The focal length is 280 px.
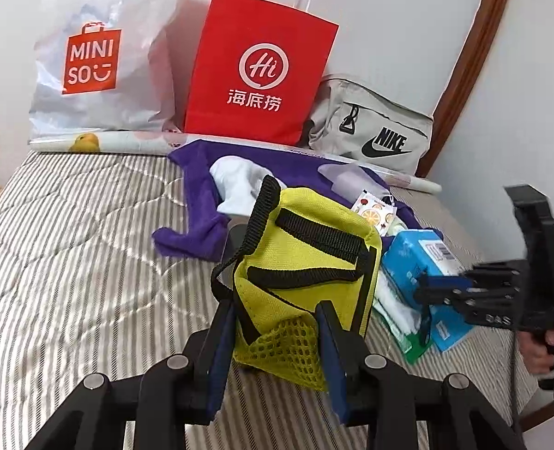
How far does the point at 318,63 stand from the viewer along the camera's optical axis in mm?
447

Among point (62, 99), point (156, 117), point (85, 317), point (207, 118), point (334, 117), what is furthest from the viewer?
point (334, 117)

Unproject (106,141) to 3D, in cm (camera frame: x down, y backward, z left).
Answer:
(-12.5, -35.2, 25.1)

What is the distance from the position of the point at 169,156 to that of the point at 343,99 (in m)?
0.362

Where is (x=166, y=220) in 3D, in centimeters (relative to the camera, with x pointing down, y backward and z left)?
(-0.6, -30.8, 12.6)

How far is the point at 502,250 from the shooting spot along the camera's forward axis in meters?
0.577

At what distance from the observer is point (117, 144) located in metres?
0.362

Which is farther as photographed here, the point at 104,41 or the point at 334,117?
the point at 334,117

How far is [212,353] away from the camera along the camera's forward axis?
8.2 cm

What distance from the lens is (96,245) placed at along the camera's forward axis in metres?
0.248

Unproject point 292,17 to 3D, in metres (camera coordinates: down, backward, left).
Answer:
(-0.345, -0.379, -0.025)

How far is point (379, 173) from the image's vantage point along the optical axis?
0.565m

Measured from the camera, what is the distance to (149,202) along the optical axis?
12.66 inches

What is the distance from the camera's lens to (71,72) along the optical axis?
0.907 ft

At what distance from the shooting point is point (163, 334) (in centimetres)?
20.5

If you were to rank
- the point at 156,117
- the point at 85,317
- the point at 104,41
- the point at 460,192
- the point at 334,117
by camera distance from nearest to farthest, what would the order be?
the point at 85,317
the point at 104,41
the point at 156,117
the point at 334,117
the point at 460,192

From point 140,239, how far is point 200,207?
74 mm

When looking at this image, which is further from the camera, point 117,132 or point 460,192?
point 460,192

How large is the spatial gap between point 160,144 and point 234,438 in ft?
1.256

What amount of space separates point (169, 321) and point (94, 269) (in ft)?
0.300

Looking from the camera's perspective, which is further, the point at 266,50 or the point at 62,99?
the point at 266,50

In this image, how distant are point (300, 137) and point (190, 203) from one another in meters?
0.315

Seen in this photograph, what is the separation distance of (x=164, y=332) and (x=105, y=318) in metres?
0.053
